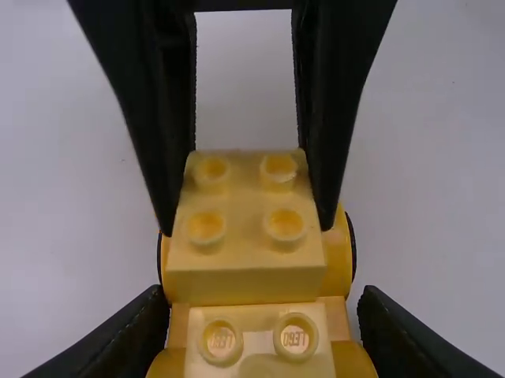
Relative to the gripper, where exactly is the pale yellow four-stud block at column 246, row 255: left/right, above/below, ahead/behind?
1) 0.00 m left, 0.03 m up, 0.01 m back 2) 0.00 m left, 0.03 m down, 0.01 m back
1)
